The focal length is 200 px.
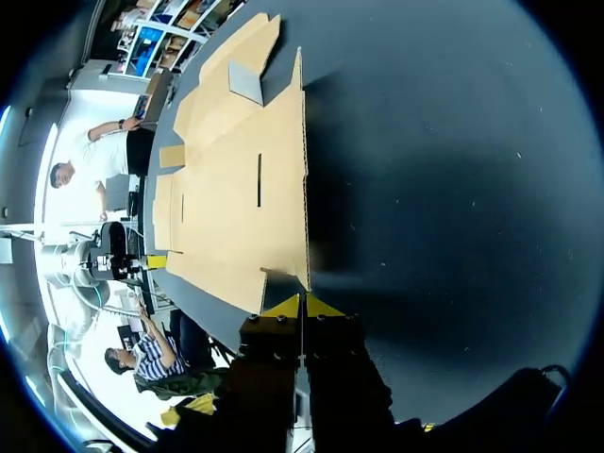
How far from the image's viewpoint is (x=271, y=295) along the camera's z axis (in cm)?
14.2

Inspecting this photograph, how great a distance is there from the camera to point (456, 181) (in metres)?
0.071

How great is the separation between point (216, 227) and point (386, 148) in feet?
0.573

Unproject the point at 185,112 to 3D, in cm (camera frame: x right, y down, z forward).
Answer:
(-21.9, -21.0, 27.4)

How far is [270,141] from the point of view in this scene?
5.65 inches

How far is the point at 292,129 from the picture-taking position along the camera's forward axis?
12.3 cm

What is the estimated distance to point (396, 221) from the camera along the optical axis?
0.090 m

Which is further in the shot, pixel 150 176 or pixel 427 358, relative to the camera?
pixel 150 176

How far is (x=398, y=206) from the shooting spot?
8.9 centimetres

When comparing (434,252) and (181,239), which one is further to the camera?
(181,239)

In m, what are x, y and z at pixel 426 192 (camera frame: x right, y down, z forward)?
(0.058, -0.017, 0.081)

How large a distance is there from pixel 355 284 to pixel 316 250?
0.031 meters

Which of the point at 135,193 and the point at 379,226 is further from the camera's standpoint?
the point at 135,193

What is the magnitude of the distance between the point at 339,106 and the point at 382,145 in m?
0.041

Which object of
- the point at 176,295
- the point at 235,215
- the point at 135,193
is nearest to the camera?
the point at 235,215

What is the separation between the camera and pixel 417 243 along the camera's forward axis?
8.4cm

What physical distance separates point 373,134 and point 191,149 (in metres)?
0.272

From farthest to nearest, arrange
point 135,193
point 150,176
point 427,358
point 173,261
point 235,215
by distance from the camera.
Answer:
point 135,193 → point 150,176 → point 173,261 → point 235,215 → point 427,358

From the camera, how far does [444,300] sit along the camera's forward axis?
0.074 meters

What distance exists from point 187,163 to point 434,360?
36.3 centimetres

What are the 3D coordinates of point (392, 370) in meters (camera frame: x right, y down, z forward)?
(0.052, 0.085, 0.087)

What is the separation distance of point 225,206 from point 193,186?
99 millimetres

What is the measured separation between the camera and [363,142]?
0.099m
